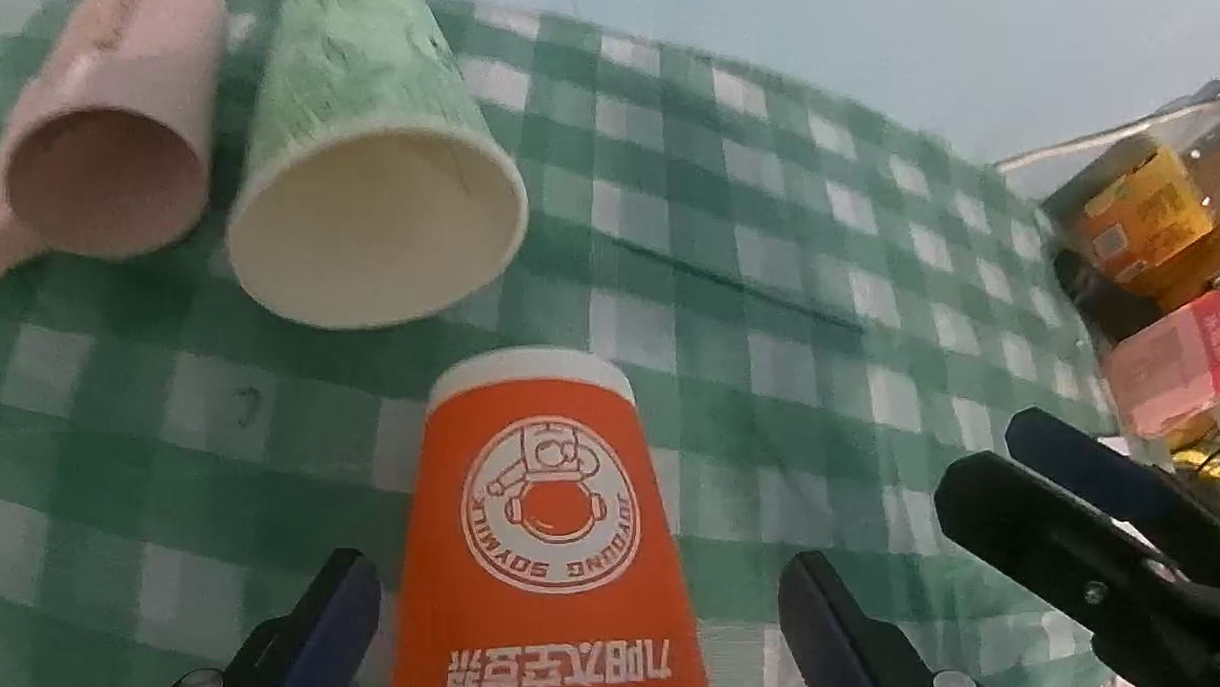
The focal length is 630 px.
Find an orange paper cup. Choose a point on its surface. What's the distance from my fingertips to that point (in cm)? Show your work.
Where the fingertips would meet: at (573, 554), depth ≈ 13.1 cm
Orange paper cup: at (549, 600), depth ≈ 11.5 cm
Ahead = object depth - fingertip depth = 11.5 - 13.1 = -1.6 cm
Right of the fingertips ≈ -0.4 cm
Down from the fingertips ≈ 0.5 cm
Total distance = √(ahead² + right² + down²) = √((-1.6)² + (-0.4)² + 0.5²) = 1.7 cm
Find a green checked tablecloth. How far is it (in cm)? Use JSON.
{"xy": [66, 413], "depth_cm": 15.7}
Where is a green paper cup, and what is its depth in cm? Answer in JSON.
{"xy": [365, 188], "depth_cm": 18.4}
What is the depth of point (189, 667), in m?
0.146
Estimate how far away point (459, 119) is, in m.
0.150
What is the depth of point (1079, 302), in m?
0.392
